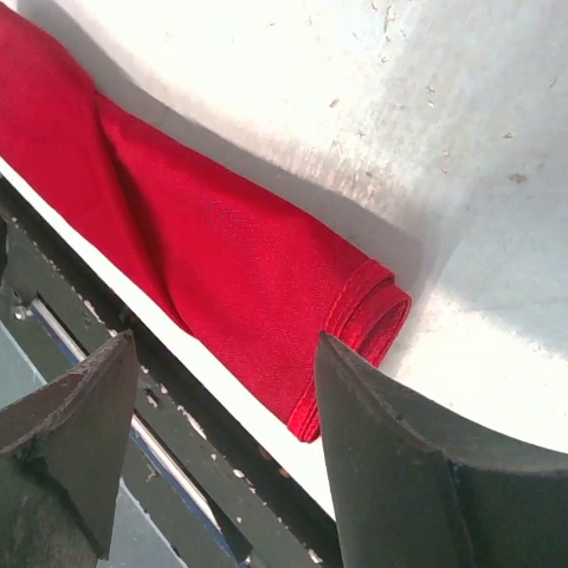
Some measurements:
(1) Would you say the napkin at (x=198, y=237) is less than 1.4 inches from the gripper's fingertips?
[A] No
[B] Yes
Solution: [A] No
